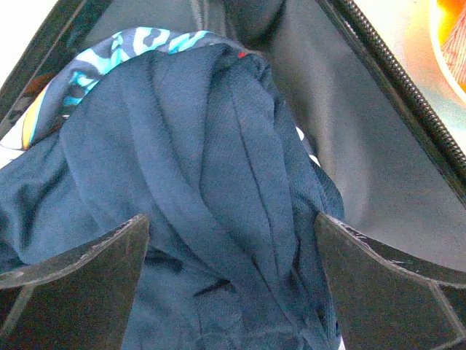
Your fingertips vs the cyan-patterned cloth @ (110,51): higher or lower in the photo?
lower
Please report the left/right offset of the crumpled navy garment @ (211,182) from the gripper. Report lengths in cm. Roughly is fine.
left 1 centimetre
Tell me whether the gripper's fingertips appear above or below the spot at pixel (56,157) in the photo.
below
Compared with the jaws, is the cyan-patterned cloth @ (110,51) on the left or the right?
left
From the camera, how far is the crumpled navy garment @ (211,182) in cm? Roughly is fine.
14 centimetres
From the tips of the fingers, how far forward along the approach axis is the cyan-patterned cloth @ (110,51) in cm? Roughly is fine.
9 centimetres
